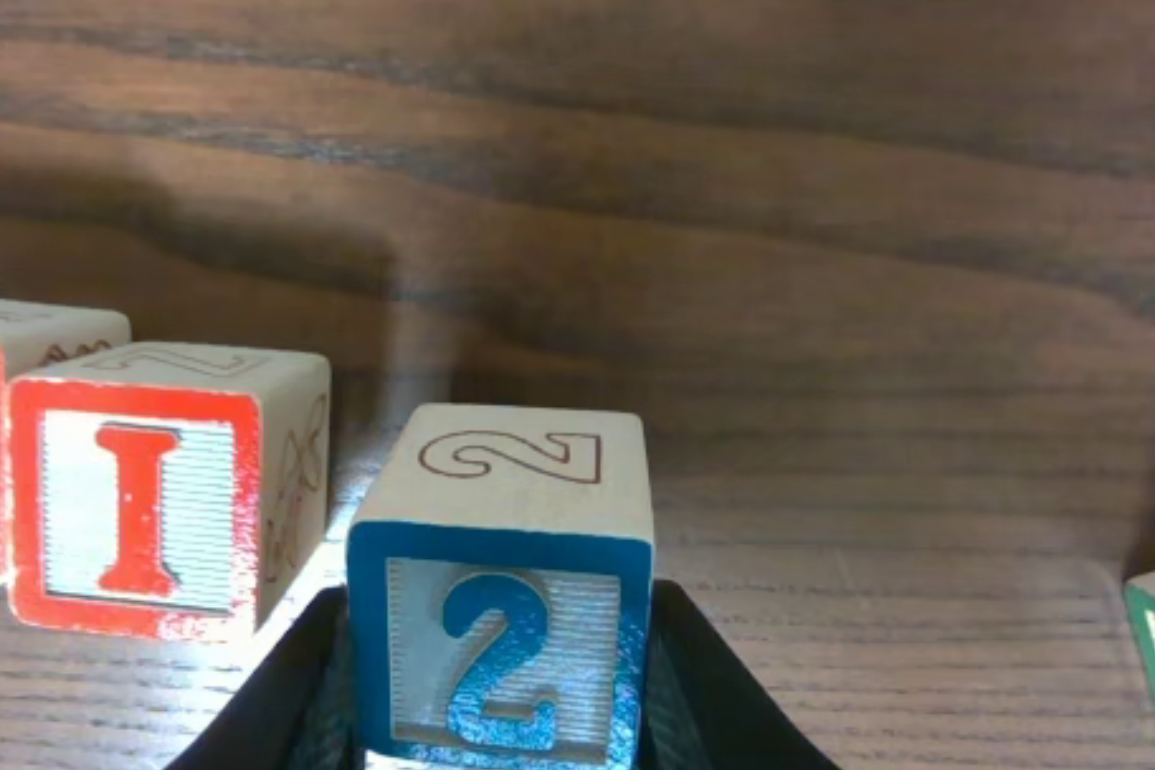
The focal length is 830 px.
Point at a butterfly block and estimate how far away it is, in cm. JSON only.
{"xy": [168, 429], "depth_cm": 9.1}
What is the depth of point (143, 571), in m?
0.09
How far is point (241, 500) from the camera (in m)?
0.09
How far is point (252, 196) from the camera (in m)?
0.12
